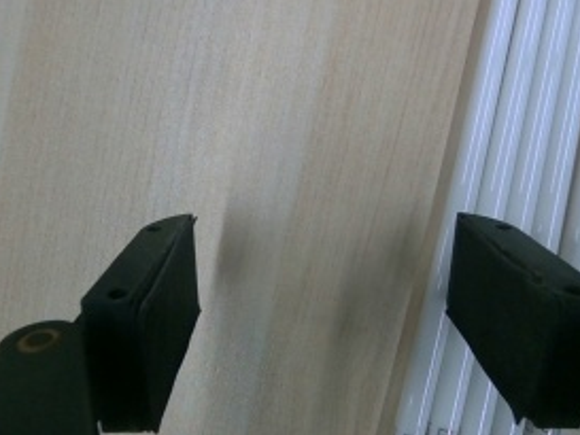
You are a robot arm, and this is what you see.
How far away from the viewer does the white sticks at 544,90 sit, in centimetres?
11.4
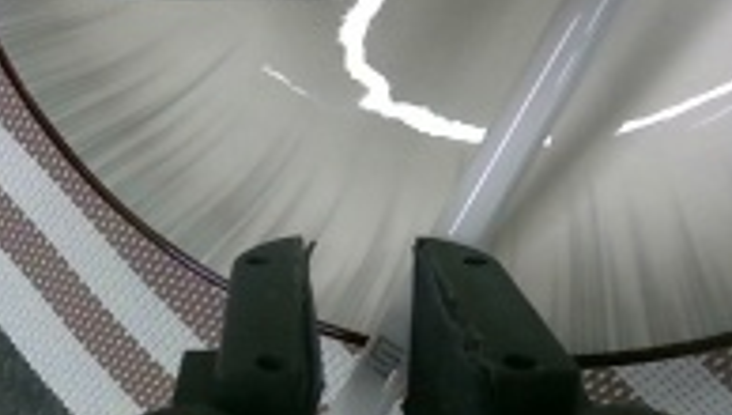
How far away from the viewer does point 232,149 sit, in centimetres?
14.1
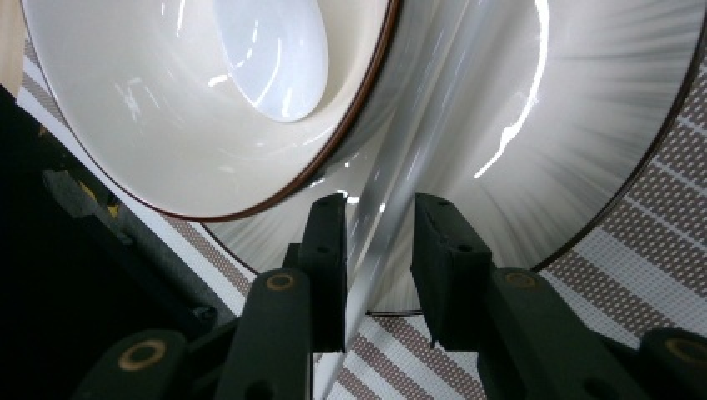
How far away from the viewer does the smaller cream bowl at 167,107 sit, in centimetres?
12.6
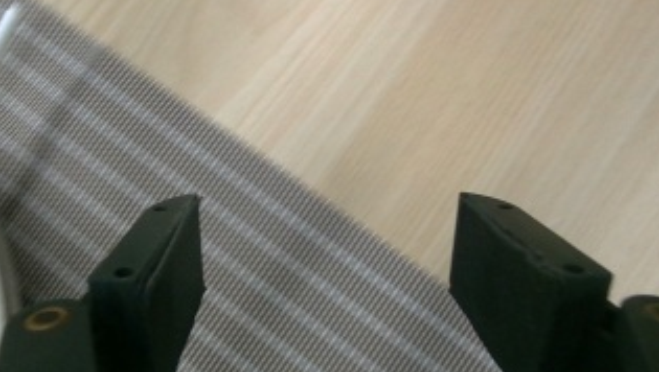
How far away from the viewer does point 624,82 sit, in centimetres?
17.5
